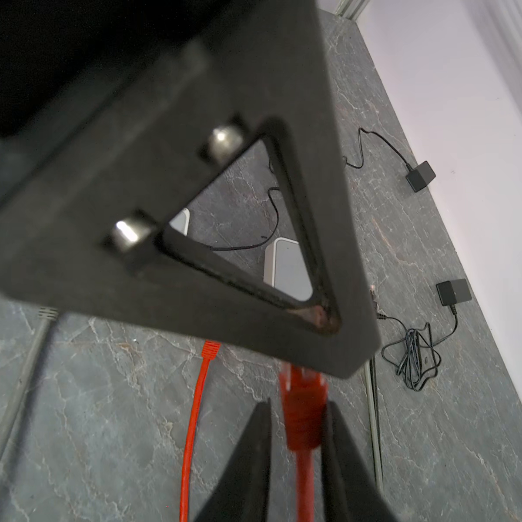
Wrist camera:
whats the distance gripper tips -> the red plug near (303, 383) 0.6 in
